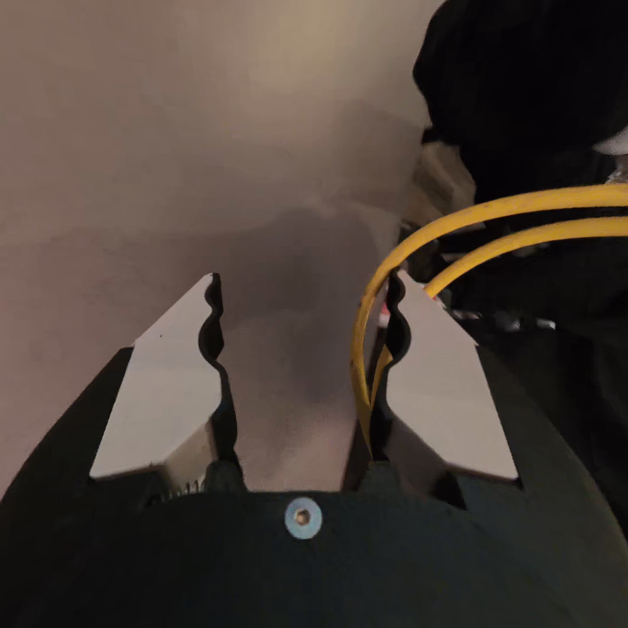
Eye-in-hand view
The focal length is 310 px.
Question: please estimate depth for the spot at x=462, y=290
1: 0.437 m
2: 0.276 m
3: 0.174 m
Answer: 1: 0.437 m

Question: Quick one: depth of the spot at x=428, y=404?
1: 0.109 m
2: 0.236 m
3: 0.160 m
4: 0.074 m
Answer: 4: 0.074 m

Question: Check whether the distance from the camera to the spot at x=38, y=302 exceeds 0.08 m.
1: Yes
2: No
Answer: 1: Yes

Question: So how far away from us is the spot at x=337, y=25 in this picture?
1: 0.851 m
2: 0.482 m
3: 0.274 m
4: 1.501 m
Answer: 3: 0.274 m

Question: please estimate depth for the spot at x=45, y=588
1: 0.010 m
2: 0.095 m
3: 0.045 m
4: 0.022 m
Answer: 3: 0.045 m

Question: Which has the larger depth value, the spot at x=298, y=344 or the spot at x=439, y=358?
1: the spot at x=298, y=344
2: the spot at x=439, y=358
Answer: 1: the spot at x=298, y=344

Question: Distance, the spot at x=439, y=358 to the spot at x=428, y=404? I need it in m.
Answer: 0.017 m

